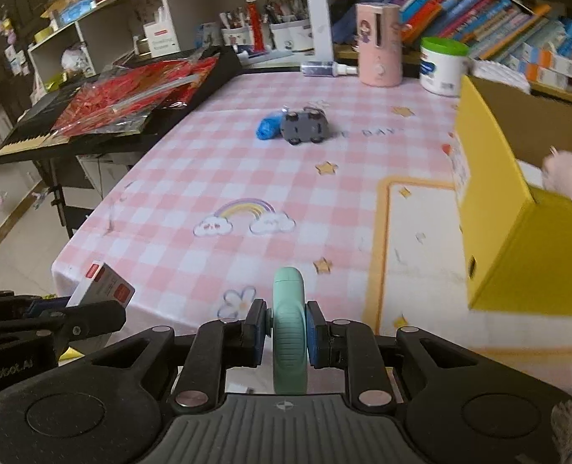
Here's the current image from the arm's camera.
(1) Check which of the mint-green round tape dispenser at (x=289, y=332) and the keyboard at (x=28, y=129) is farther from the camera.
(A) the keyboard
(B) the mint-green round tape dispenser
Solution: (A)
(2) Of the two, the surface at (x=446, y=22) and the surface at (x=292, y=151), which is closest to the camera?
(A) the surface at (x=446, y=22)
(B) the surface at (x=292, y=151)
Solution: (B)
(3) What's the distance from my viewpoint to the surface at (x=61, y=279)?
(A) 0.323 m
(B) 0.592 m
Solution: (A)
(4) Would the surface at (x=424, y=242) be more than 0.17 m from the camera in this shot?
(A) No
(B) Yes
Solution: (B)
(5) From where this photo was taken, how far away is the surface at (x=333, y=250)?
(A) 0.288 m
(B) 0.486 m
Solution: (A)
